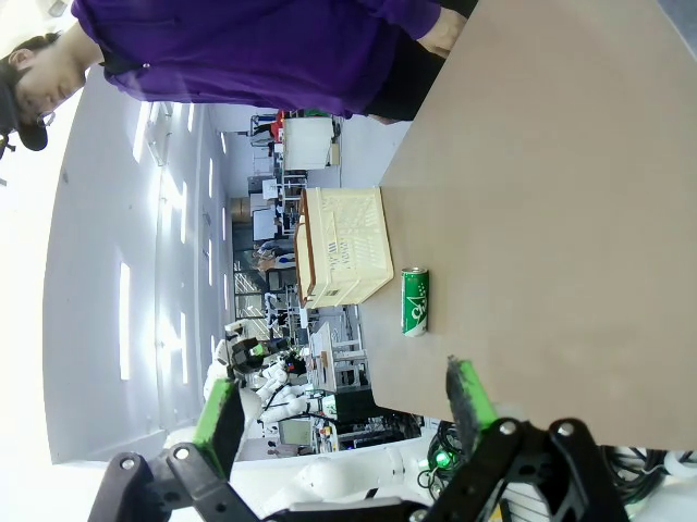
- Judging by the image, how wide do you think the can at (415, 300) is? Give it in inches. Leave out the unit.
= 2.2
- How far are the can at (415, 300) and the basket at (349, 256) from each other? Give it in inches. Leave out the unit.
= 9.6
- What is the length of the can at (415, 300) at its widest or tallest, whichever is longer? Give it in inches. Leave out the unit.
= 5.5
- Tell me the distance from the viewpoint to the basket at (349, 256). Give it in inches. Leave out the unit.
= 37.5
